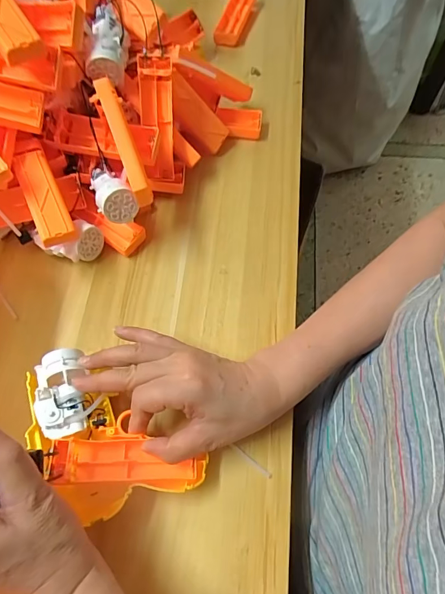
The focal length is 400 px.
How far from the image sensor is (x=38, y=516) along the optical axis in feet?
0.690

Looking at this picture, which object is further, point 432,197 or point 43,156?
point 432,197

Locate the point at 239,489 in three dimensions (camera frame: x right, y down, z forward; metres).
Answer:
(0.014, 0.156, 0.301)

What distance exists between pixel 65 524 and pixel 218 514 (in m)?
0.122

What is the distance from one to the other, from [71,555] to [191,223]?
331 millimetres

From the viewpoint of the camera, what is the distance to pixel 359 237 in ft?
4.387

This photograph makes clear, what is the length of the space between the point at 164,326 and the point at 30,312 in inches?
5.29

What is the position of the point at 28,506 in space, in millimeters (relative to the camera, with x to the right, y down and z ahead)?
(-113, 122, 210)

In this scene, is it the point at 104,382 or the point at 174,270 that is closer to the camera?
the point at 104,382

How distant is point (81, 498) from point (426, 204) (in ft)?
4.754

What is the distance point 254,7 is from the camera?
653mm

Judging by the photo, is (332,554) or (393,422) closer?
(393,422)

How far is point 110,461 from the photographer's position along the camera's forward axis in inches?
11.56

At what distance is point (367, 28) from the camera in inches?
41.91

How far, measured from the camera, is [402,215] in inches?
55.11

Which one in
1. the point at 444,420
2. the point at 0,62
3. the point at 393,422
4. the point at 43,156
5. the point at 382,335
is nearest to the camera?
the point at 444,420

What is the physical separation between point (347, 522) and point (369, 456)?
0.057 meters

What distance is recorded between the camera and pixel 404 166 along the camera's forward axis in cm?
150.6

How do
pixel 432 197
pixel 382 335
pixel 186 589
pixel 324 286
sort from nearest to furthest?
pixel 186 589
pixel 382 335
pixel 324 286
pixel 432 197

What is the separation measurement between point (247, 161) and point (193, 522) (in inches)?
15.56

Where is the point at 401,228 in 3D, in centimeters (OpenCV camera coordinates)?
(58.5, -21.4, 138.1)

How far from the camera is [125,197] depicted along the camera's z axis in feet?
1.218

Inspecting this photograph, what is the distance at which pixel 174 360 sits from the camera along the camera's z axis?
29.2 centimetres
